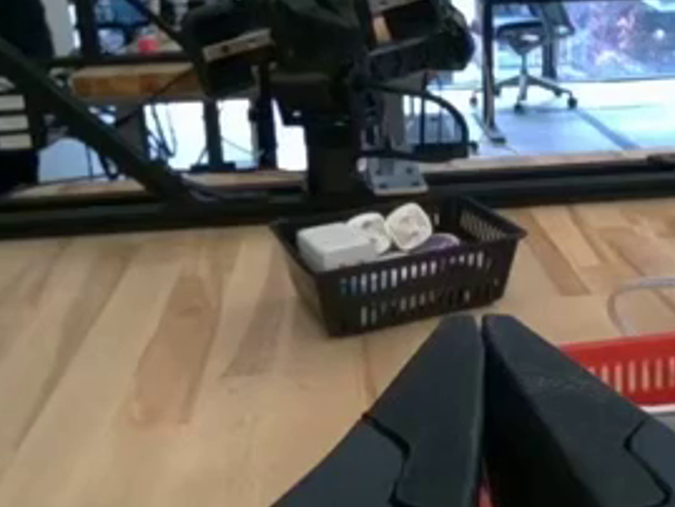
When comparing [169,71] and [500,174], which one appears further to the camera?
[169,71]

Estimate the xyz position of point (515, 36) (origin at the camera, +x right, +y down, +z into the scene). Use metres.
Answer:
(0.863, -1.048, 3.829)

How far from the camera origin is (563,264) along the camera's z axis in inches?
24.59

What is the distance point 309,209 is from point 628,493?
703mm

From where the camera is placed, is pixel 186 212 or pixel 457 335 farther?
pixel 186 212

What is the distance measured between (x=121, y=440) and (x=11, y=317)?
0.680 feet

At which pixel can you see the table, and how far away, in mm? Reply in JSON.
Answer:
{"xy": [94, 352], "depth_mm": 549}

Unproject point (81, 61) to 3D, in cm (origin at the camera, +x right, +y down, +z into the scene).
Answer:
(-53.7, -40.9, 176.7)

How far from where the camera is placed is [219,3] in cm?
56.1

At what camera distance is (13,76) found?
73.1cm

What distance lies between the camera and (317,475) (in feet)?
0.218

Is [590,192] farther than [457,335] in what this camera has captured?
Yes

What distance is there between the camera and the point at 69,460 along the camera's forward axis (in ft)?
1.428

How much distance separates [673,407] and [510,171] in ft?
1.542

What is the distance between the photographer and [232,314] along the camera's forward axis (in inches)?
23.10

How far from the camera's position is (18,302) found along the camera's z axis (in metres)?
0.633

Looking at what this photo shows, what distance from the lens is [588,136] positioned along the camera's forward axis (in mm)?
3450

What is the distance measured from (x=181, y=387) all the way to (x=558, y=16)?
12.080 feet
